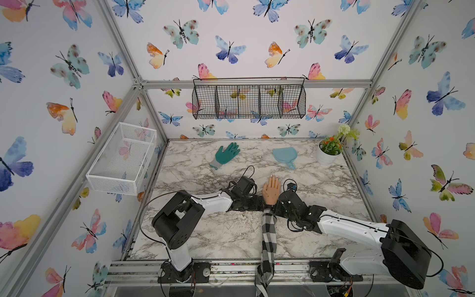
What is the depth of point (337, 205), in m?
0.946
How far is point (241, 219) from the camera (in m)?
0.897
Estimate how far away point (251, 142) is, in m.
1.230
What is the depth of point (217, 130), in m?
1.226
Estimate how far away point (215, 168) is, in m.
1.084
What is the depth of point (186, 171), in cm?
107.8
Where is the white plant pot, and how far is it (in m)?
(329, 153), 1.028 m
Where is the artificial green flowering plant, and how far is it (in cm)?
(328, 145), 97.3 cm
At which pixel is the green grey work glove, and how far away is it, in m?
(222, 157), 1.135 m
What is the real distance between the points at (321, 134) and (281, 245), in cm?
77.1
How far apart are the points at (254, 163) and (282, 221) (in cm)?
37.2
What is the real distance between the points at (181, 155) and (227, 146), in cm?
28.8
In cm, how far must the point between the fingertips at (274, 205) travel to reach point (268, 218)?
6.7
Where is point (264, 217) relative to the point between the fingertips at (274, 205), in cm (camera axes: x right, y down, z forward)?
-4.8, 4.8, -1.9
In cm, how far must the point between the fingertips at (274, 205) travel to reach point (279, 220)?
8.8
